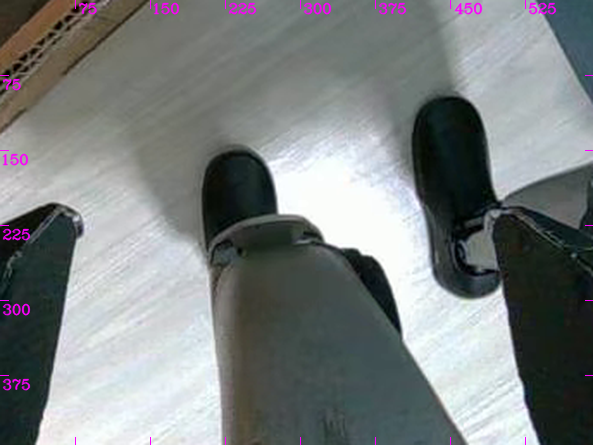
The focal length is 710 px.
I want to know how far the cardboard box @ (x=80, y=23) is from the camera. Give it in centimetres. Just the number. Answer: 19.0
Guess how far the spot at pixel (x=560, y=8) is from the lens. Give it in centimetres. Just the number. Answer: 61.7
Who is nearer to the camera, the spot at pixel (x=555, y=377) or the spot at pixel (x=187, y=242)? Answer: spot at pixel (x=555, y=377)
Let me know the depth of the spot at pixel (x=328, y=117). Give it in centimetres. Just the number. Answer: 64.6
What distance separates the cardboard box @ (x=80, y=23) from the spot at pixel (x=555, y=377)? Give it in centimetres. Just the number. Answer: 15.4
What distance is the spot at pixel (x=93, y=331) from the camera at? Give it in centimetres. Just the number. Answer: 65.3
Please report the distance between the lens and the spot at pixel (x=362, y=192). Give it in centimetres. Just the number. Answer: 66.7
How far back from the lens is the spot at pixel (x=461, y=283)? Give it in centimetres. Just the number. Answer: 66.8
